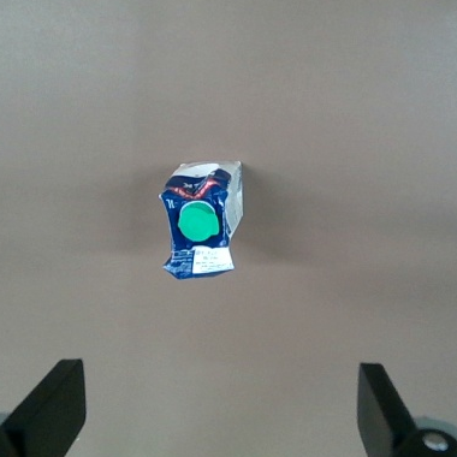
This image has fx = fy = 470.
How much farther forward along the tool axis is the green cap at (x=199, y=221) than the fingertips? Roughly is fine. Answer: Estimated 0.23 meters.
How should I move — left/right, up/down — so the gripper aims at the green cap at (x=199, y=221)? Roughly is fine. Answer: You'd go 0.04 meters left and 0.02 meters up.
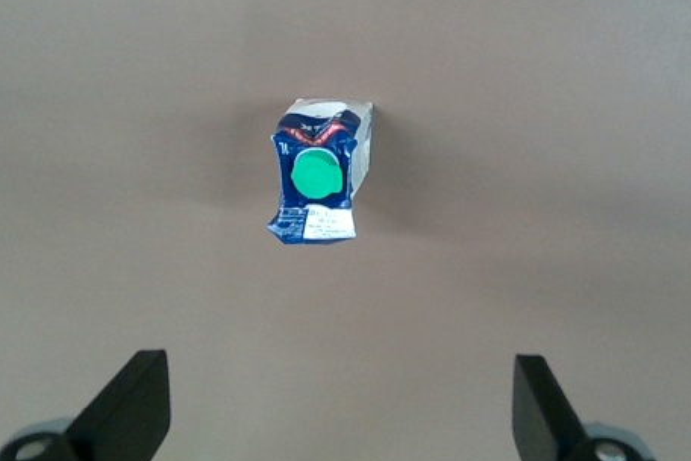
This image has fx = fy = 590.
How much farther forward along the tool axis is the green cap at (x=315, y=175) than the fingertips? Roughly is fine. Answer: Estimated 0.23 meters.
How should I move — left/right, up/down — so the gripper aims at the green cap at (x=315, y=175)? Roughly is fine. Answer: You'd go 0.03 meters left and 0.02 meters up.
